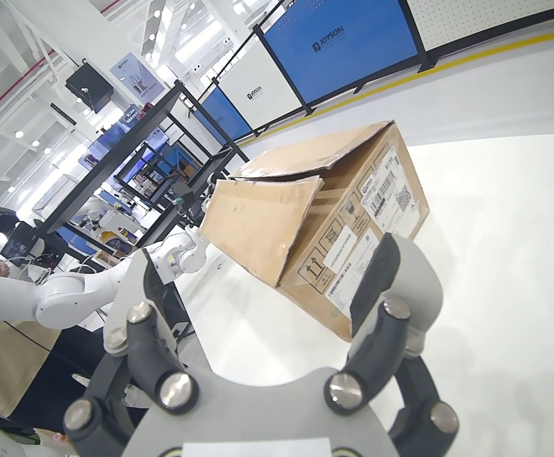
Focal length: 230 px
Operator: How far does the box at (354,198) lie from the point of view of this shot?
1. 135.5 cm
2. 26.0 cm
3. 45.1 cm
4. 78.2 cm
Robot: 2
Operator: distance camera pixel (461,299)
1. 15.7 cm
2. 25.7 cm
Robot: 2
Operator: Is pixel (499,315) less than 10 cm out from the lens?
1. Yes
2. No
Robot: 2
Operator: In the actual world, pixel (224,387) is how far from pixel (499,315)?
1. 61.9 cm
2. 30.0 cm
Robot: 2
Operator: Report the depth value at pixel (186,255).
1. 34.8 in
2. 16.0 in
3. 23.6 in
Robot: 3
